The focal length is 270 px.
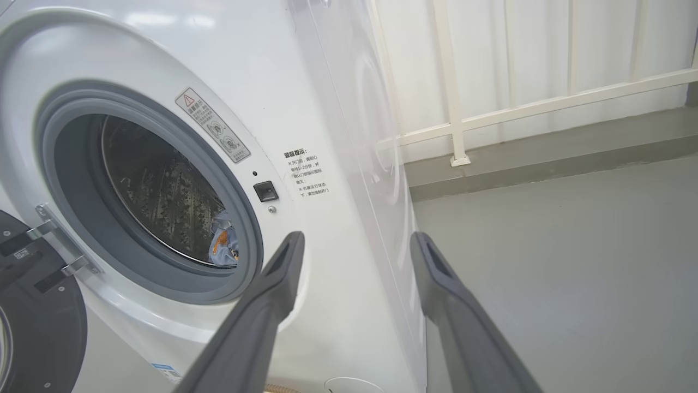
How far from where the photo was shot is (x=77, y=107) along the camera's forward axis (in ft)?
0.915

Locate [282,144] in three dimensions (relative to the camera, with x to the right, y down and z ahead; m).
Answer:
(-0.056, -0.043, 0.229)

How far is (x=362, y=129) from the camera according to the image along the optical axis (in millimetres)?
301

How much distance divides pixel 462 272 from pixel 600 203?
426mm

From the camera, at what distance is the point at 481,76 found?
84.5cm

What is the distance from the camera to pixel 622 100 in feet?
2.768

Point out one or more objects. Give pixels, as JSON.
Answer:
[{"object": "washing machine door", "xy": [48, 322]}]

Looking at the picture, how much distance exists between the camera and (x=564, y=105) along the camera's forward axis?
2.704ft

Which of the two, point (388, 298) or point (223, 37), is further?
point (388, 298)

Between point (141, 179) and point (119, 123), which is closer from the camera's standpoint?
point (119, 123)

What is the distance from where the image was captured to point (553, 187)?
808 millimetres

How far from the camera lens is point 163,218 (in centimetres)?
52.6

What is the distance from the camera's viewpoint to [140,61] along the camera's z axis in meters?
0.238

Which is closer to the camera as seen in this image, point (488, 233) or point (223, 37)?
point (223, 37)

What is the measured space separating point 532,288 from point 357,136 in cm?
54.3

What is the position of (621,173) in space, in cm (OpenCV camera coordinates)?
(80.4, -6.4, 75.5)

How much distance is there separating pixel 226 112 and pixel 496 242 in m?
0.712

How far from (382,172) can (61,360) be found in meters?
0.572
